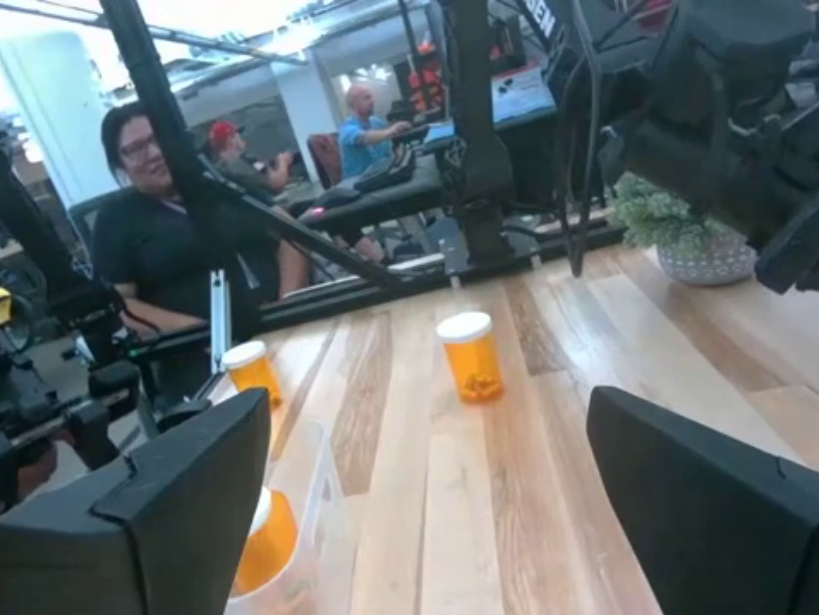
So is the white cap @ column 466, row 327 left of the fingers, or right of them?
Looks like right.
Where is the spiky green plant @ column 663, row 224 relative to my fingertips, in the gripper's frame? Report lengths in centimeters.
Move 23.3 centimeters right, 4.0 centimeters down and 37.8 centimeters forward.
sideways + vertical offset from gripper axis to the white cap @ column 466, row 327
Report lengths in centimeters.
Aligning the claw with the white cap @ column 466, row 327 in the gripper's own frame takes 5.9 centimeters right and 11.3 centimeters down.
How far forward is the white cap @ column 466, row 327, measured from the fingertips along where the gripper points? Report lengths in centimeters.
Roughly 32.3 centimeters.
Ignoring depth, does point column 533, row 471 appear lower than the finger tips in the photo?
Yep.
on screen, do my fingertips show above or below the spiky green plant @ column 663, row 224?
The fingertips appear below the spiky green plant @ column 663, row 224 in the camera image.
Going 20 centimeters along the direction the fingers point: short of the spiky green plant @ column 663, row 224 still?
Yep.
